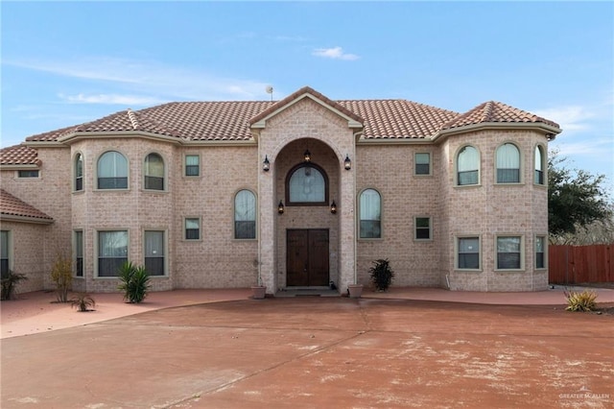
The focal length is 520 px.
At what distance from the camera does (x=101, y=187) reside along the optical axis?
2028 centimetres

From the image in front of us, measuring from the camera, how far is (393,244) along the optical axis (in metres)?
21.6

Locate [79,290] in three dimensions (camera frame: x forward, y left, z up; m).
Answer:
(20.62, 9.11, -3.43)

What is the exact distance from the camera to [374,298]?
18266mm

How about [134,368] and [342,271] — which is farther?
[342,271]

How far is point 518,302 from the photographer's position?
16.7 meters

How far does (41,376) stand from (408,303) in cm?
1141

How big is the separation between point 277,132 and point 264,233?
3.79 metres

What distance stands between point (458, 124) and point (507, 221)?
4145mm

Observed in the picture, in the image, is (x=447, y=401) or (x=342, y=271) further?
(x=342, y=271)

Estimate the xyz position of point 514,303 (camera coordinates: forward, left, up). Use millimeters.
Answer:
(16500, -6641, -3175)

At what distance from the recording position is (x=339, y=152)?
1898 cm

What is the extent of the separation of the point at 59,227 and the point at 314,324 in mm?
13807

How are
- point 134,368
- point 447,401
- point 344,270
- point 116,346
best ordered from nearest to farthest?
point 447,401 → point 134,368 → point 116,346 → point 344,270

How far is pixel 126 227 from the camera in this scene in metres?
20.0

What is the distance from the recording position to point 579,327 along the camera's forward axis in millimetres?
12148

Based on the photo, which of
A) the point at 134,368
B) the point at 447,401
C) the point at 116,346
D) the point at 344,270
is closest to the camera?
the point at 447,401

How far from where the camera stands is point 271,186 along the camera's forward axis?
18.9 metres

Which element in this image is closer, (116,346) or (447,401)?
(447,401)

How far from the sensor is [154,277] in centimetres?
2064

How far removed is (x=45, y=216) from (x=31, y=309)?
6.27 meters

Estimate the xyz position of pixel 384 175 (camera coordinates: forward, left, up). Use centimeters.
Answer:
(2175, -326, 123)

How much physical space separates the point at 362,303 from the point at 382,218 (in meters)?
5.75
